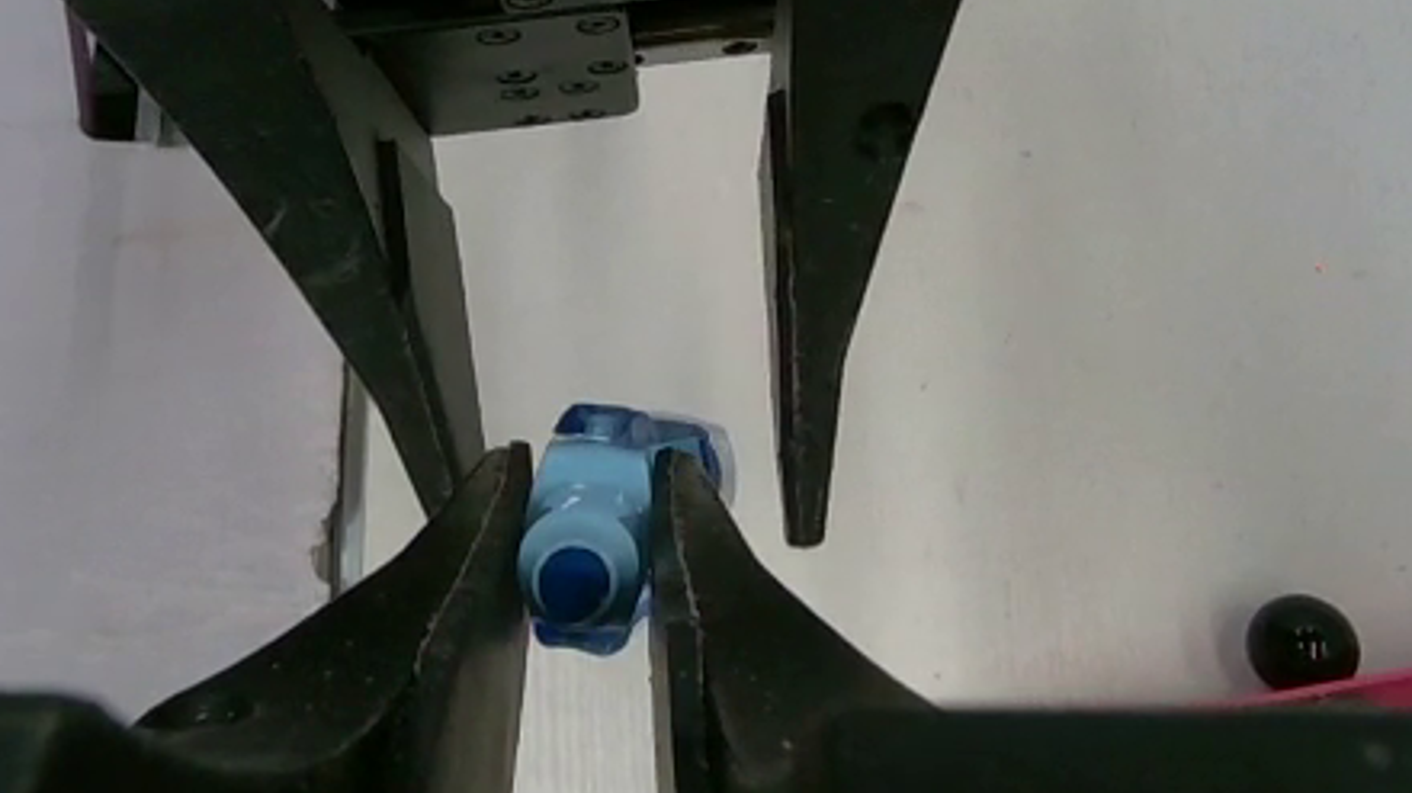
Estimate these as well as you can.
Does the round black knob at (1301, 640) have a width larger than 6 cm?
no
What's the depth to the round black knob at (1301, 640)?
36.0 cm
